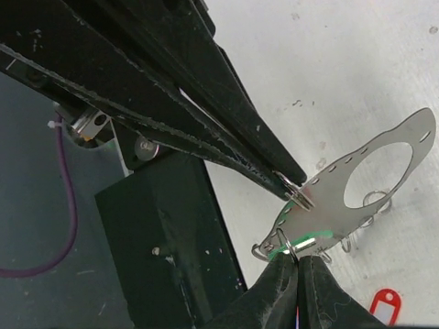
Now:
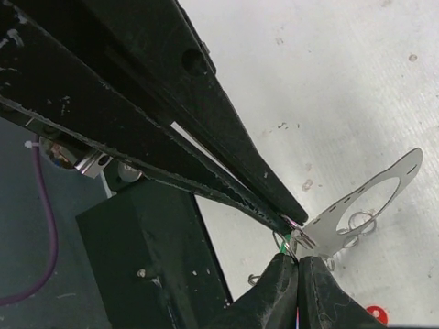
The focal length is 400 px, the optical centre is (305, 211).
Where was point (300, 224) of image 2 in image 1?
[297, 184]
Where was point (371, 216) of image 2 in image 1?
[385, 194]
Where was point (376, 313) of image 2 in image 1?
[389, 297]
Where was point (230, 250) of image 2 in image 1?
[242, 230]
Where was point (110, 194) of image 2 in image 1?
[127, 173]
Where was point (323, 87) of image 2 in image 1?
[339, 63]
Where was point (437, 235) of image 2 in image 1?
out of view
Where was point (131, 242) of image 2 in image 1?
[146, 220]
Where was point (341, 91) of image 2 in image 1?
[357, 66]
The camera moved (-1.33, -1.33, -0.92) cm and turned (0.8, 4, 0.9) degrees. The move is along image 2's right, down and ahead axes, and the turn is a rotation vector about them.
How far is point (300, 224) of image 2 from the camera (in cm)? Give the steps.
In image 1: (297, 184)
Lens distortion: small
Without the rotation = (297, 184) rotated by (-0.8, -4, -0.9) degrees = (269, 190)
Parallax in y = 190 - 224 = -34 px
Pixels from centre = 190 - 211 = -21 px
Depth = (focal length · move down - pixels from centre · move ahead) / parallax = (400 · (-1.33) - (-21) · (-0.92)) / (-34) = (-532 - 19.32) / (-34) = -551.32 / (-34) = 16.2 cm
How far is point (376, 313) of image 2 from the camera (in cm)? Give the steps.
In image 1: (389, 297)
Lens distortion: small
Without the rotation = (389, 297) rotated by (-0.8, -4, -0.9) degrees = (362, 301)
Parallax in x = 362 - 376 = -14 px
Pixels from centre = 362 - 305 = 57 px
Depth = (focal length · move right - pixels from centre · move ahead) / parallax = (400 · (-1.33) - 57 · (-0.92)) / (-14) = (-532 - (-52.44)) / (-14) = -479.56 / (-14) = 34.3 cm
